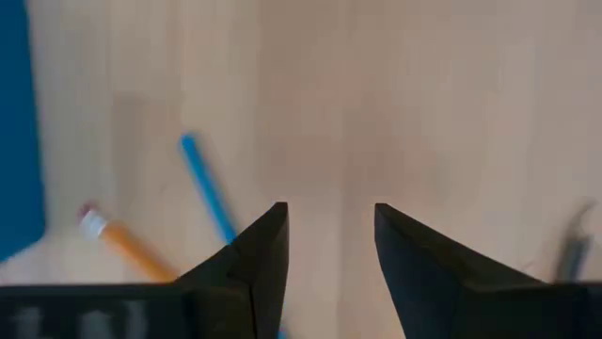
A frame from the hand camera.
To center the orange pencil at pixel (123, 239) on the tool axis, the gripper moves 129 mm to the left and 61 mm down.
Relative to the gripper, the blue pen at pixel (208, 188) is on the left.
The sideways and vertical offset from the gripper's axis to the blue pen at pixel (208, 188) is 68 mm to the left and 23 mm down.
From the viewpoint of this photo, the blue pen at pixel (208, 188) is 189 mm away.
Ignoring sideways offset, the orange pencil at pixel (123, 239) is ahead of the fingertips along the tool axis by 76 mm.
